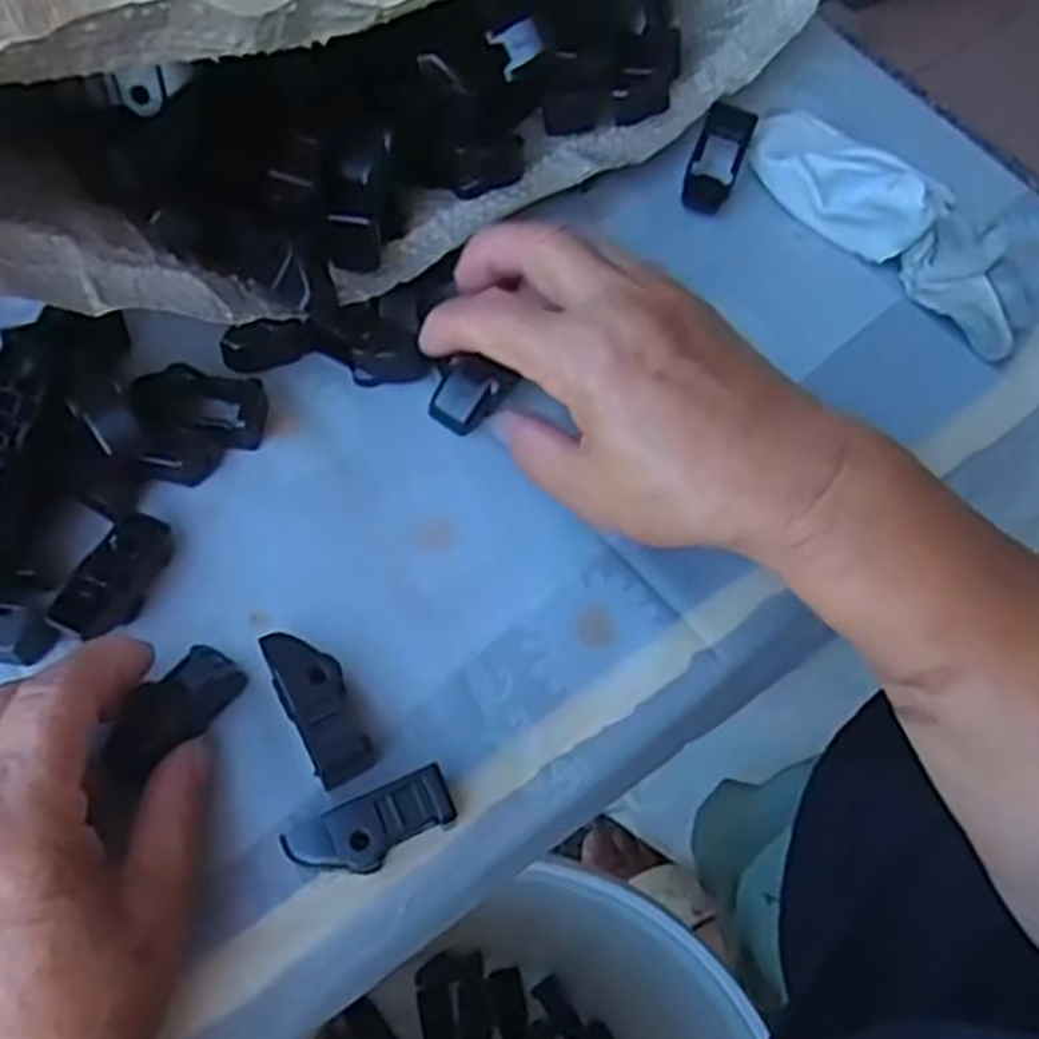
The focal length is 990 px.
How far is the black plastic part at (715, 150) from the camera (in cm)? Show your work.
Opposite edges: (736, 106), (696, 212)
True size ~ 5.1 cm
Apparent size = sqrt((736 - 696)**2 + (212 - 106)**2) = 113 px
Distance = focal length * true size / apparent size = 990 * 5.1 / 113 = 44.7 cm
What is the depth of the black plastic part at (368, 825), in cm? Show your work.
Opposite edges: (291, 861), (448, 788)
True size ~ 5.1 cm
Apparent size = sqrt((448 - 291)**2 + (861 - 788)**2) = 173 px
Distance = focal length * true size / apparent size = 990 * 5.1 / 173 = 29.2 cm
